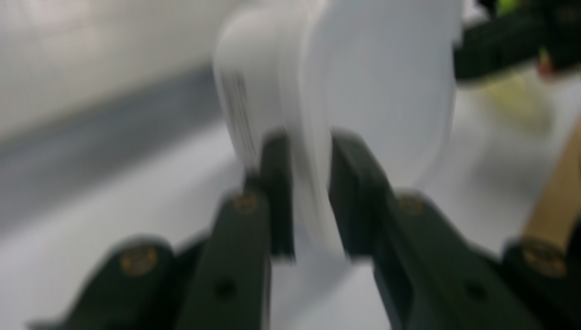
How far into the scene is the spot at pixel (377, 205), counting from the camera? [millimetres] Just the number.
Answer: 81
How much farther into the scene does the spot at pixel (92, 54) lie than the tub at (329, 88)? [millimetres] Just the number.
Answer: 67
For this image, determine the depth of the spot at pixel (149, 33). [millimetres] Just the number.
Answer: 209
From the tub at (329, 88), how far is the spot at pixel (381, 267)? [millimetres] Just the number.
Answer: 71
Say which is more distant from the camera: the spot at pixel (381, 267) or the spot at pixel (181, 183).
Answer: spot at pixel (181, 183)
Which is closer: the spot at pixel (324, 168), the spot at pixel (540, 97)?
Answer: spot at pixel (324, 168)
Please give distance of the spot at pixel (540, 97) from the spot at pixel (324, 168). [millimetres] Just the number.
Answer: 359
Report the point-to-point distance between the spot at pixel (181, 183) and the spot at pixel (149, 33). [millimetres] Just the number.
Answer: 115
